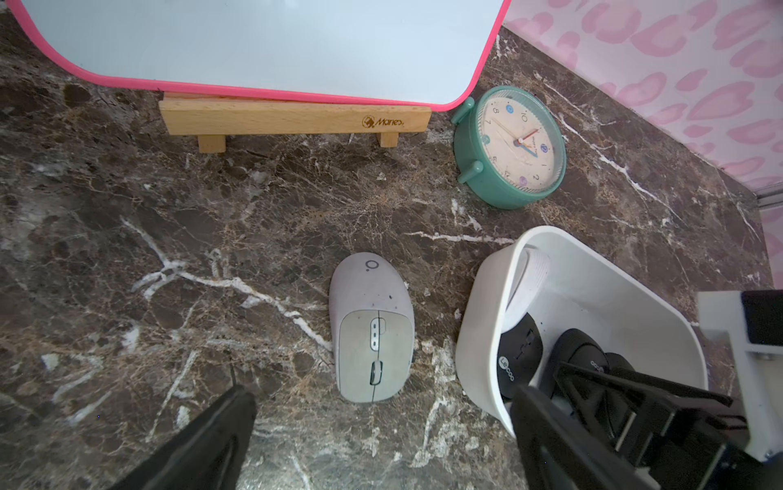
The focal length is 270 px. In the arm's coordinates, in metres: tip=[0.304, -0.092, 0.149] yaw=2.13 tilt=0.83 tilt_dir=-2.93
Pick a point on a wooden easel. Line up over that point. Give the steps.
Wooden easel: pixel (205, 116)
Going straight down, the gripper lands at: (323, 363)
Offset right in the image ≈ -0.093 m
Offset up in the image ≈ 0.144 m
Image right, in the arm's axes = (cos(yaw), sin(yaw)) = (cos(2.13), sin(2.13)) = (-0.531, 0.848)
Image up, in the arm's axes = (-sin(yaw), cos(yaw)) = (-0.848, -0.531)
Move = offset right × image right + offset up × image up = -0.093 × (-0.531, 0.848) + 0.144 × (-0.848, -0.531) = (-0.073, -0.155) m
Goal = tip + move = (0.304, -0.092) + (-0.073, -0.155) = (0.231, -0.247) m
Distance to move = √((-0.073)² + (-0.155)²) = 0.171 m
Lined up already (within 0.02 m)? 0.171 ≥ 0.02, so no
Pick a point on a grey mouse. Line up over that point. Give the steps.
Grey mouse: pixel (371, 308)
Going straight down, the gripper lands at: (323, 363)
Offset right in the image ≈ 0.026 m
Offset up in the image ≈ 0.037 m
Image right, in the arm's axes = (cos(yaw), sin(yaw)) = (cos(2.13), sin(2.13)) = (-0.531, 0.848)
Image up, in the arm's axes = (-sin(yaw), cos(yaw)) = (-0.848, -0.531)
Move = offset right × image right + offset up × image up = 0.026 × (-0.531, 0.848) + 0.037 × (-0.848, -0.531) = (-0.045, 0.002) m
Goal = tip + move = (0.304, -0.092) + (-0.045, 0.002) = (0.259, -0.090) m
Distance to move = √((-0.045)² + 0.002²) = 0.045 m
Lined up already (within 0.02 m)? 0.045 ≥ 0.02, so no
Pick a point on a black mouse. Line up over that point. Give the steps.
Black mouse: pixel (520, 349)
Going straight down, the gripper lands at: (323, 363)
Offset right in the image ≈ 0.167 m
Offset up in the image ≈ 0.008 m
Image right, in the arm's axes = (cos(yaw), sin(yaw)) = (cos(2.13), sin(2.13)) = (-0.531, 0.848)
Image up, in the arm's axes = (-sin(yaw), cos(yaw)) = (-0.848, -0.531)
Move = offset right × image right + offset up × image up = 0.167 × (-0.531, 0.848) + 0.008 × (-0.848, -0.531) = (-0.095, 0.137) m
Goal = tip + move = (0.304, -0.092) + (-0.095, 0.137) = (0.209, 0.045) m
Distance to move = √((-0.095)² + 0.137²) = 0.167 m
Lined up already (within 0.02 m)? 0.167 ≥ 0.02, so no
